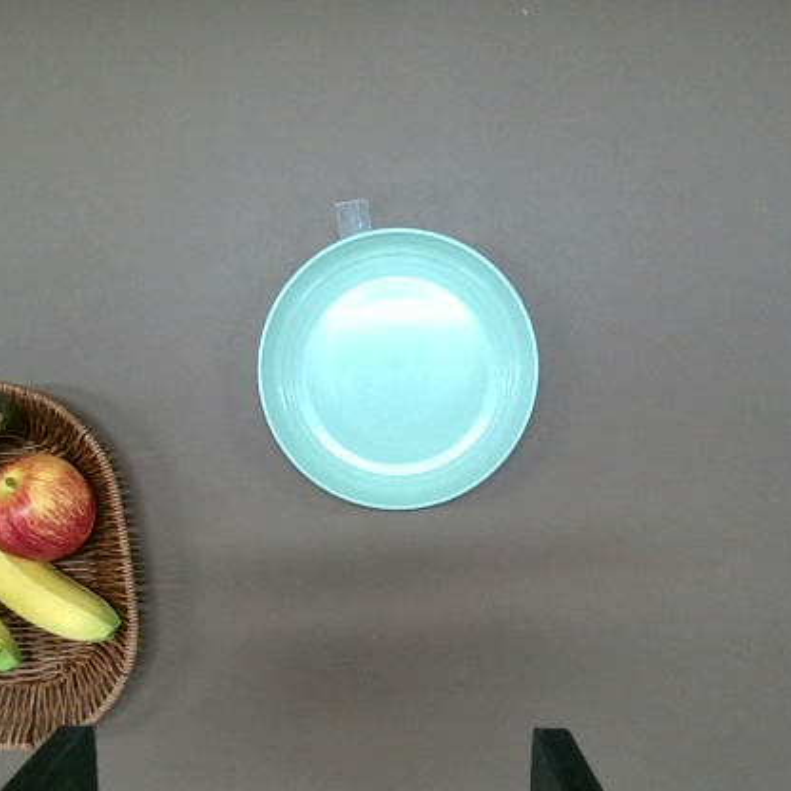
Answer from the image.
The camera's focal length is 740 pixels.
To touch the red apple seen at (35, 504), the robot must shift its gripper 21.2 centimetres to the left, 0.6 centimetres up and 33.4 centimetres forward.
The range from the camera to the brown wicker basket seen at (99, 677) is 55.6 centimetres.
The vertical component of the pale mint-green plate seen at (398, 367)'s offset from the gripper axis, in the wrist image, is 9.9 centimetres up.
With respect to the gripper tips, the lateral displacement of the pale mint-green plate seen at (398, 367) is 3.5 centimetres to the right.
The forward offset of the pale mint-green plate seen at (398, 367) from the gripper's fingertips along the tool axis is 38.6 centimetres.
The horizontal offset in the image from the tool tip to the brown wicker basket seen at (99, 677) is 19.0 centimetres to the left.
